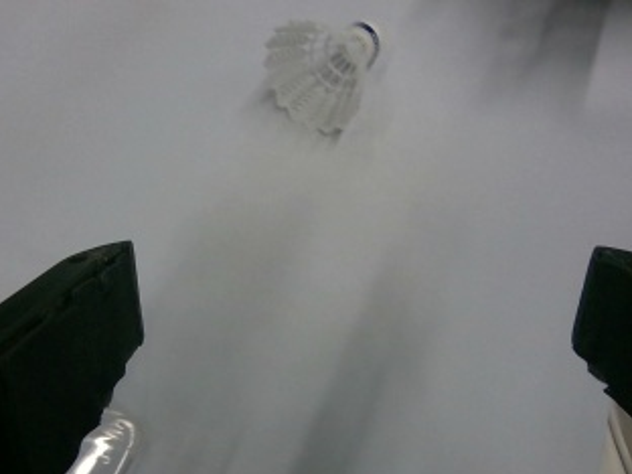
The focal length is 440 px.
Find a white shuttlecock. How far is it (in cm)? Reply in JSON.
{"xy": [308, 88], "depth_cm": 28.4}
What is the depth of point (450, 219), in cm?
24.4
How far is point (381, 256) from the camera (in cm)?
23.4
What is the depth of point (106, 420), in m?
0.198
